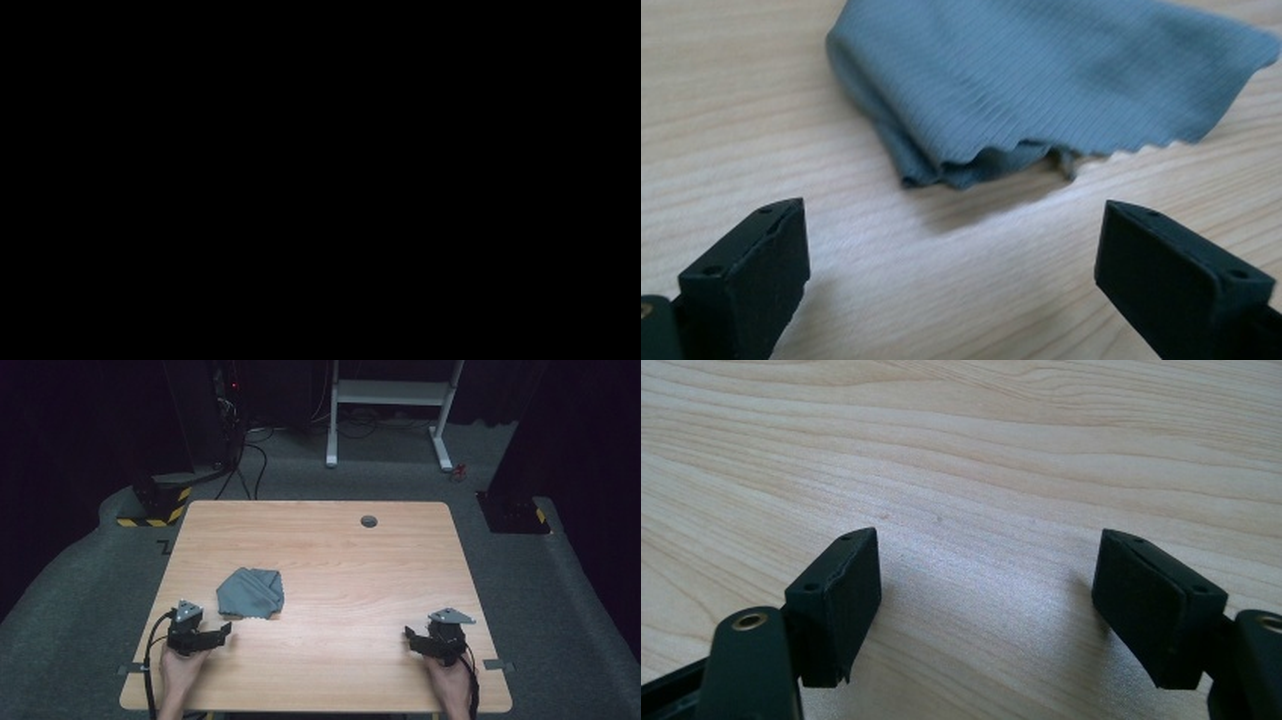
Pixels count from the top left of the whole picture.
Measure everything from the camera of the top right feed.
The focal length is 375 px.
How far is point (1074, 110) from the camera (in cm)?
15.0
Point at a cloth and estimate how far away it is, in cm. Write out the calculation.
Location: (1043, 76)
Endpoints: (843, 90), (1240, 90)
Size in pixels = 1240 − 843 = 397 px
True size ≈ 15.3 cm
Depth = focal length × true size / size in pixels = 375 × 15.3 / 397 = 14.5 cm
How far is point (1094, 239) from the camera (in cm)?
12.2
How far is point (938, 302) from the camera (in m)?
0.108
